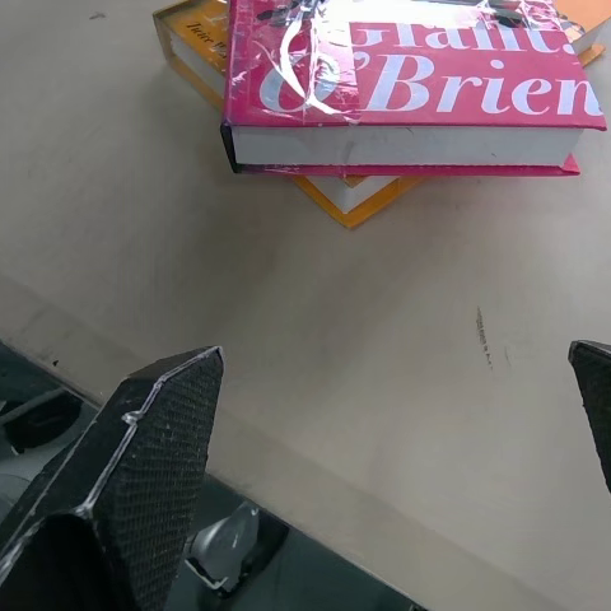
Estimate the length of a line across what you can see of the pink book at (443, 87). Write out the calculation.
Physical span ≈ 14.8 cm
Edge pixels: (227, 87), (589, 87)
Span in the image = 589 − 227 = 362 px
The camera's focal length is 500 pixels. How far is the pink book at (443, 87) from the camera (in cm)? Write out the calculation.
Depth = focal length × physical span ÷ span in the image = 500 × 14.8 ÷ 362 = 20.4 cm
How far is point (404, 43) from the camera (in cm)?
20.8
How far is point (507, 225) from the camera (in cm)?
23.4
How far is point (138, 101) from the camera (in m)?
0.258
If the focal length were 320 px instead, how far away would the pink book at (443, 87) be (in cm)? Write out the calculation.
Depth = focal length × physical span ÷ span in the image = 320 × 14.8 ÷ 362 = 13.1 cm
